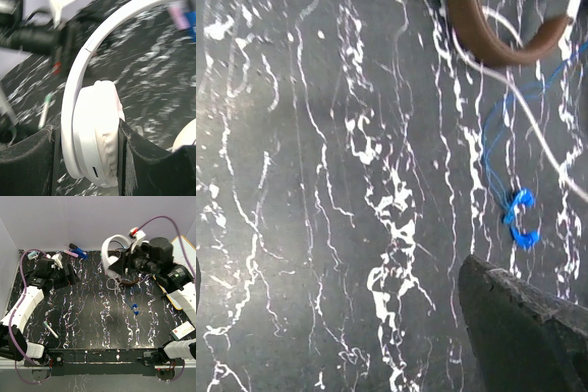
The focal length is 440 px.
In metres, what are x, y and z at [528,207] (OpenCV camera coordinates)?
(0.151, 0.013, 0.519)

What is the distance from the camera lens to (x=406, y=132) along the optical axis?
1.316 ft

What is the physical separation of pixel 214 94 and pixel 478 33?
0.798 feet

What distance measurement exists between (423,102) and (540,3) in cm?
20.4

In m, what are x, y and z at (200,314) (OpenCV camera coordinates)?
(-0.136, 0.084, 0.296)

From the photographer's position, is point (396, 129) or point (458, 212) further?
point (458, 212)

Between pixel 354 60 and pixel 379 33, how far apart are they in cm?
3.6

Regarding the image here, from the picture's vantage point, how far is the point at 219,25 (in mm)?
293

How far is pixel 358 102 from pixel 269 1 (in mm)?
103

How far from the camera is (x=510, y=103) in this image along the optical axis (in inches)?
19.19

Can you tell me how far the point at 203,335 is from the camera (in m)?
0.298

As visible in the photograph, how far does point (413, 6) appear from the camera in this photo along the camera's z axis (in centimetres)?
39.7

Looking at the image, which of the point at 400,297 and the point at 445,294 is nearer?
the point at 400,297

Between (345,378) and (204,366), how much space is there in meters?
0.127

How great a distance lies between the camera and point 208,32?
288 millimetres

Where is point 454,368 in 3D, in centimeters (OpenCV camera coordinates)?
(6.3, 17.9, 46.3)

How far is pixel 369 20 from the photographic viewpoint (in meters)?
0.370

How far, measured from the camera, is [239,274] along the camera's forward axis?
1.026 ft

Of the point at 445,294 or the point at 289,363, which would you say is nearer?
the point at 289,363

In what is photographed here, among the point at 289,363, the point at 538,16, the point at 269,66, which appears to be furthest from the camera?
the point at 538,16

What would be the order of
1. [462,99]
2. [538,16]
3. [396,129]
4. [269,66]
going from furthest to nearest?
[538,16], [462,99], [396,129], [269,66]

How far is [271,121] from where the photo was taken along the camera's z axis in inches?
12.64

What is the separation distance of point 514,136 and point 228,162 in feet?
1.033
